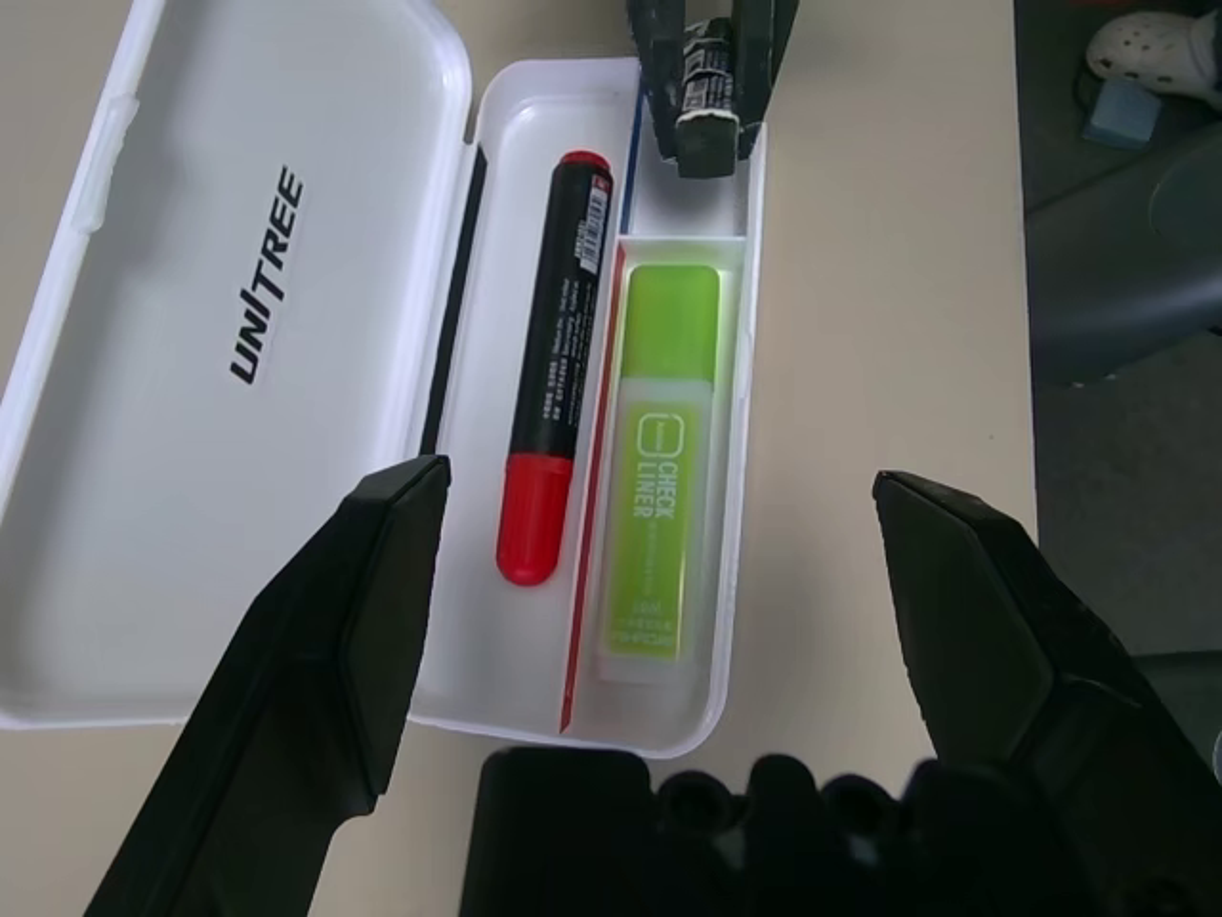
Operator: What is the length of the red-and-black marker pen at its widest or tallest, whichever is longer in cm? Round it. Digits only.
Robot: 13
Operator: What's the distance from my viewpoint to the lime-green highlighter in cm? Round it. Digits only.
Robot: 19
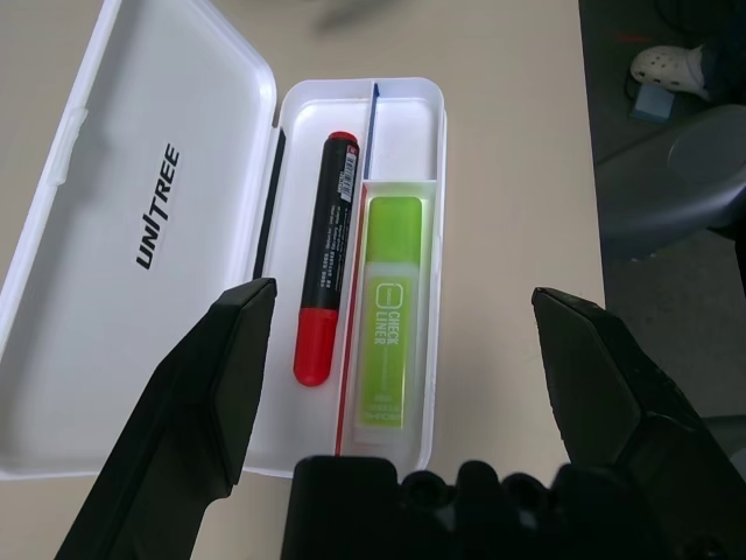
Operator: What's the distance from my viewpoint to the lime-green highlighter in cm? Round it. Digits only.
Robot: 20
